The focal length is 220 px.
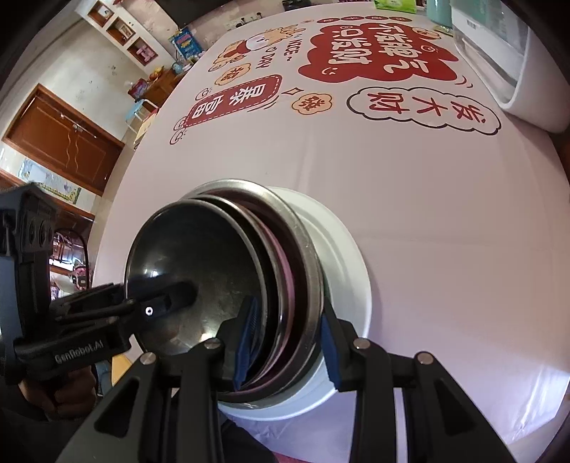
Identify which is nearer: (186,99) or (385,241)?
(385,241)

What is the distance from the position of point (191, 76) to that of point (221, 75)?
0.624 ft

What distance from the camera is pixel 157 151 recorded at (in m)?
0.37

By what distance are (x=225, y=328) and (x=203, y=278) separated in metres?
0.06

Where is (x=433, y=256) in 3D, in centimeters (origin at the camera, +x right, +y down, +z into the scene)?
(12.4, 0.9, 15.5)

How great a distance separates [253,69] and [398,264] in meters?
0.45

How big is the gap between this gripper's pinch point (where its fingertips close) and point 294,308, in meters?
0.02

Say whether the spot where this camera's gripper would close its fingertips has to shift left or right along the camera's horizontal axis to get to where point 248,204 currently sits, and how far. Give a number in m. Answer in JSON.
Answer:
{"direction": "left", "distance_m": 0.025}

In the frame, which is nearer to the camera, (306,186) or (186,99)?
(306,186)

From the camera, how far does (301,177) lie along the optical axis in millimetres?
221

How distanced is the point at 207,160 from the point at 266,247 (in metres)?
0.24

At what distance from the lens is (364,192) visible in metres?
0.19

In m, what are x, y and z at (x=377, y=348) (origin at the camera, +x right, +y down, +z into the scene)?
(0.035, 0.040, 0.072)

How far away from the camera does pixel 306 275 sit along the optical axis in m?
0.12

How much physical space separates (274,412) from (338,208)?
0.628 feet

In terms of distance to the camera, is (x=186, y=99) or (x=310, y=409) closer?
(x=310, y=409)

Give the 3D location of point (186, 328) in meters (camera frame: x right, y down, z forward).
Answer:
(-0.072, 0.061, 0.139)

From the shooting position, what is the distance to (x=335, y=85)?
9.72 inches

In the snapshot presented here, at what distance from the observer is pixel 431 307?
0.14m

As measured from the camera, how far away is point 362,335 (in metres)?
0.14

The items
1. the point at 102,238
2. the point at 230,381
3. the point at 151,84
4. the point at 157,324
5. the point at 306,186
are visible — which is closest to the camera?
the point at 230,381

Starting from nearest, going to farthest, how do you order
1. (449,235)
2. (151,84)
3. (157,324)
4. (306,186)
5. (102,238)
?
1. (157,324)
2. (449,235)
3. (306,186)
4. (102,238)
5. (151,84)

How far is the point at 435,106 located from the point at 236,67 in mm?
429

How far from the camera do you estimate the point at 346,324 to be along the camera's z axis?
92mm

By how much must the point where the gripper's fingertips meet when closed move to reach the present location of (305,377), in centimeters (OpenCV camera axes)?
(1.3, 6.1, 1.2)

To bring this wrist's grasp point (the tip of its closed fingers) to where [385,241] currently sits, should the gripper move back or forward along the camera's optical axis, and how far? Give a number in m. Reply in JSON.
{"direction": "forward", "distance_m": 0.044}

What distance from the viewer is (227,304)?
13.8cm
